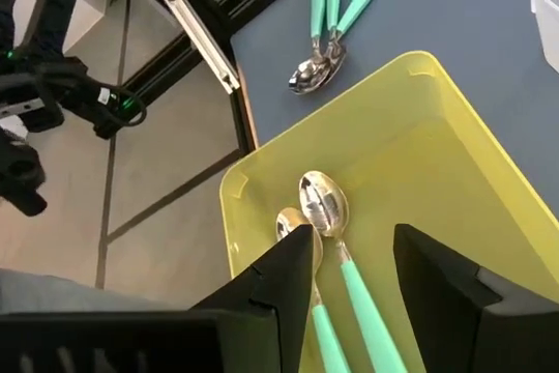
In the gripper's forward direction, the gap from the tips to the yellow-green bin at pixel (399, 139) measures 17.6 centimeters.
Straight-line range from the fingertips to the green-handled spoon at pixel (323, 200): 15.0 centimeters.
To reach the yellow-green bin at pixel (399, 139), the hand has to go right.
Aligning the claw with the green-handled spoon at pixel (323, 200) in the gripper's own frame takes 1.7 centimeters left and 4.5 centimeters down.
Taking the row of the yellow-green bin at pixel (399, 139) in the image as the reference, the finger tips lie below it.
